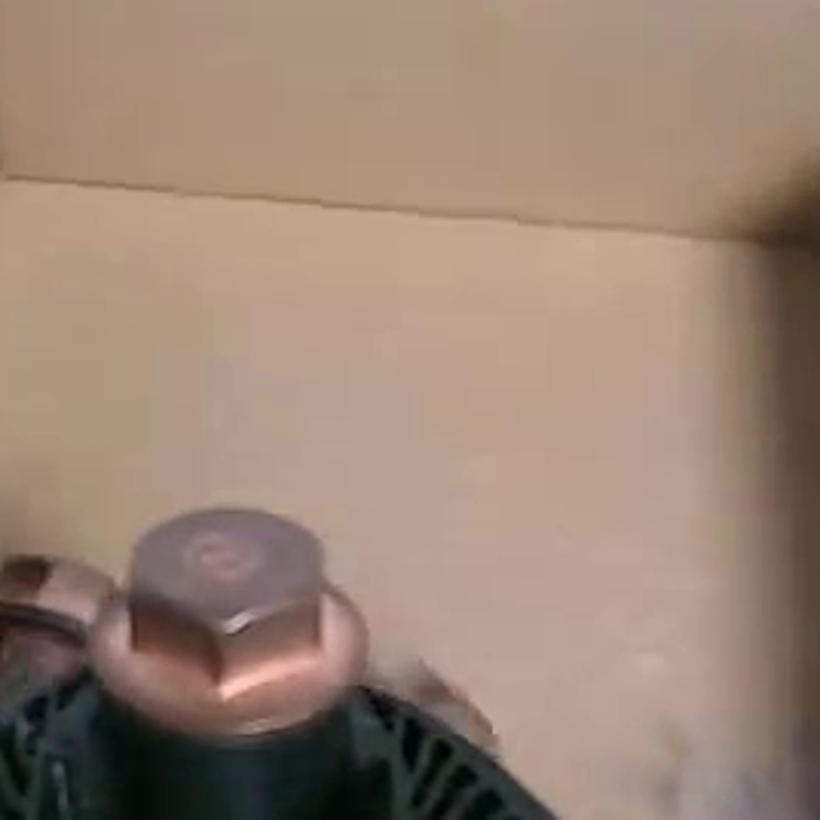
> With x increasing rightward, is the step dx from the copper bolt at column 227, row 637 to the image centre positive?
Yes.
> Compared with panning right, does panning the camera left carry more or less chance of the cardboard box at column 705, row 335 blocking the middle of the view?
Less.
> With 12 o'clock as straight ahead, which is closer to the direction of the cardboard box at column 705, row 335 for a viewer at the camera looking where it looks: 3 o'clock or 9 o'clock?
3 o'clock.
